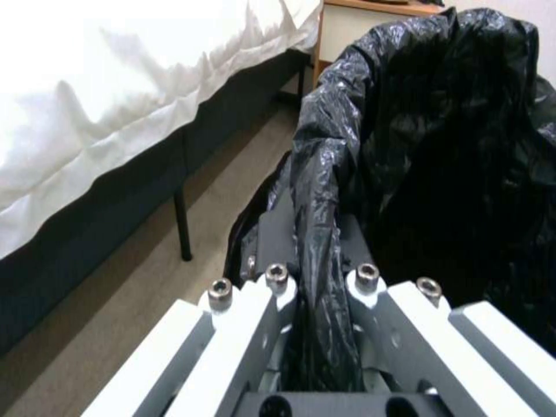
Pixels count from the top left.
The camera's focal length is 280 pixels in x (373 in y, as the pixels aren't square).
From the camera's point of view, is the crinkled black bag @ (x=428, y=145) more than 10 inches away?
no
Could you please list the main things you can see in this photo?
I can see a robot gripper, a black plastic bag, a white cover over something with dark legs, part of a wooden piece of furniture, and the floor.
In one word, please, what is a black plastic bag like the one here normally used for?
Rubbish
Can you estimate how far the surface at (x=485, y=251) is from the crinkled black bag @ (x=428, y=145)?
3.2 inches
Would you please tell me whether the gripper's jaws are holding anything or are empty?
The jaws have part of the shiny black plastic between them.
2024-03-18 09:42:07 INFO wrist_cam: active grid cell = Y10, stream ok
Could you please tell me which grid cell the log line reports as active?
The log line reports Y10 as the active grid cell.
